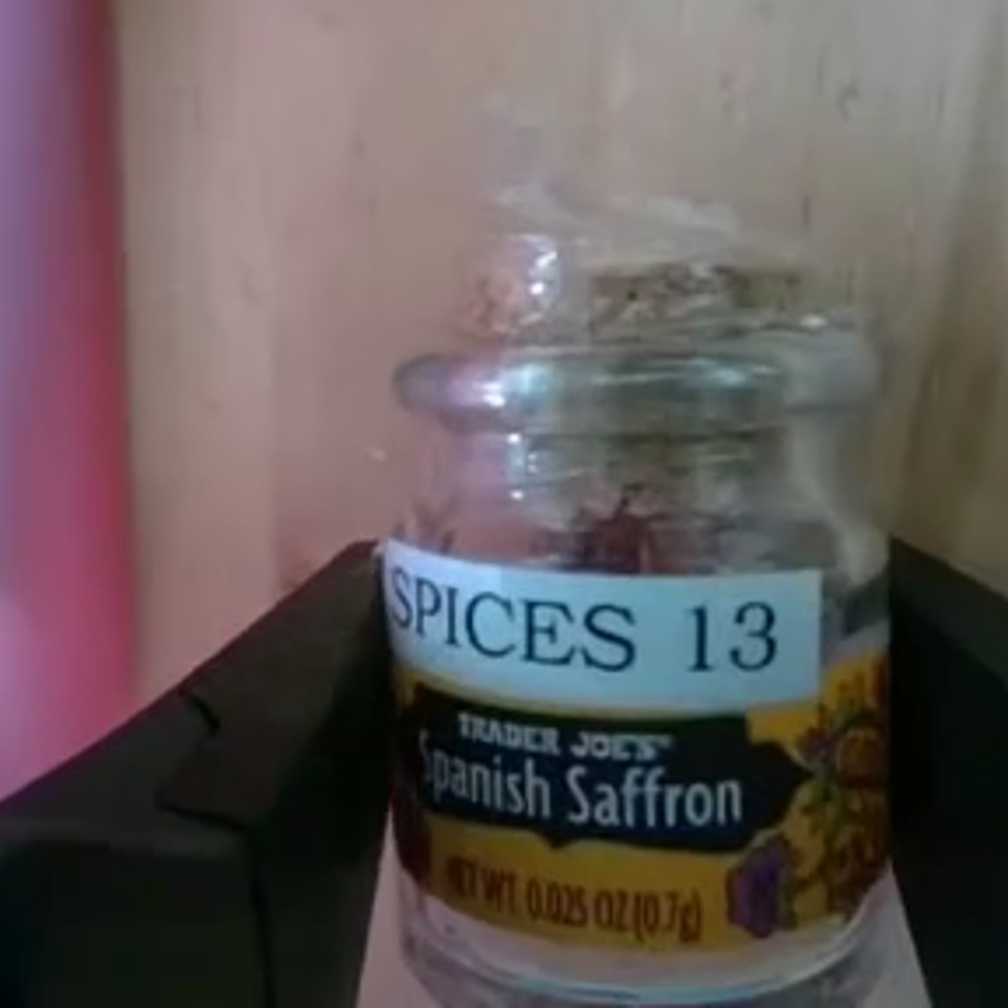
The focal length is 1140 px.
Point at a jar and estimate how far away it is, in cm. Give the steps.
Location: (635, 554)
Edges: (394, 638), (887, 633)
Size in pixels = sqrt((887 - 394)^2 + (638 - 633)^2) = 493 px
Actual size: about 3.6 cm
Depth = focal length * actual size / size in pixels = 1140 * 3.6 / 493 = 8.3 cm
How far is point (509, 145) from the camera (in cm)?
11.3
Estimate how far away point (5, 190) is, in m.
0.122
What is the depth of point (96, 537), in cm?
12.7
